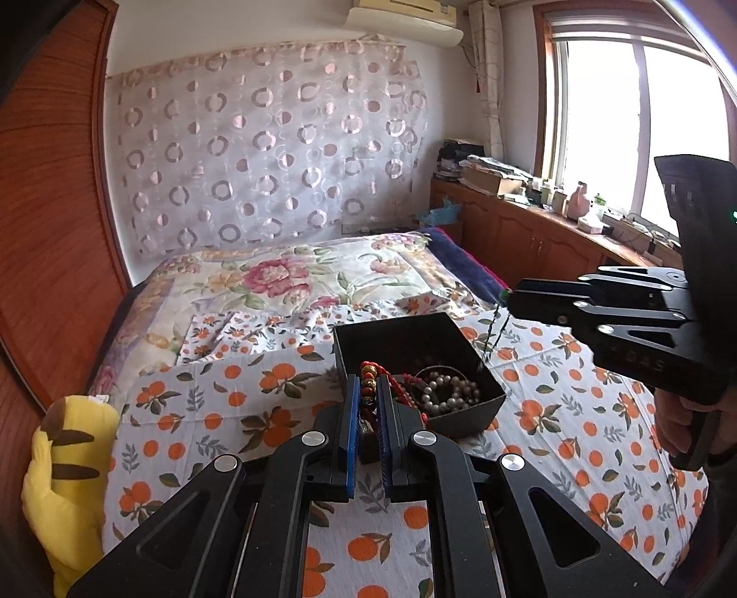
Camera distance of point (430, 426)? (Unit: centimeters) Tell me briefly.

Close to 20.1 centimetres.

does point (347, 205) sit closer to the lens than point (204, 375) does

No.

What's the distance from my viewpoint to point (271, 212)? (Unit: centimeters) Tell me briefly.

185.4 centimetres or so.

